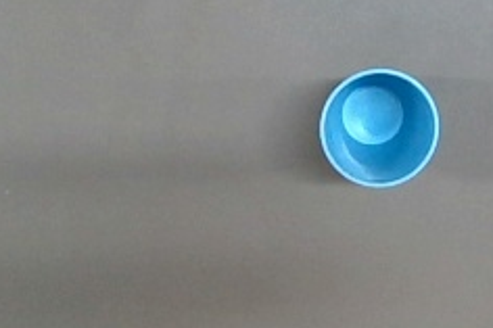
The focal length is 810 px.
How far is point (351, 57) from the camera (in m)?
0.633
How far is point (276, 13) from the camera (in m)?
0.627
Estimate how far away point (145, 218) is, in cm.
65.2
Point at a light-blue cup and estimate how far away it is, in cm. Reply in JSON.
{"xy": [381, 120], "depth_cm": 62.1}
